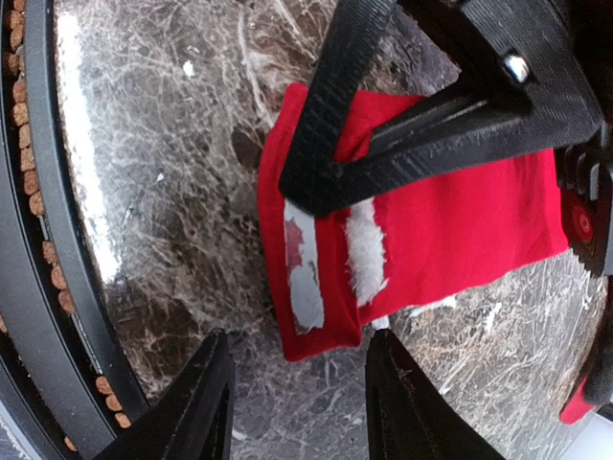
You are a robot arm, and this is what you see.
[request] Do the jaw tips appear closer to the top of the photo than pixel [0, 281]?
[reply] No.
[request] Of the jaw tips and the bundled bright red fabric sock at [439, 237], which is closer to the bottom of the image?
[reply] The jaw tips are closer to the bottom edge than the bundled bright red fabric sock at [439, 237].
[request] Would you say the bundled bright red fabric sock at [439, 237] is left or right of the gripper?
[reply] Looks like right.
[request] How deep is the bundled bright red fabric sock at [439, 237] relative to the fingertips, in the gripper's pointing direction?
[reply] About 51 mm along the axis.
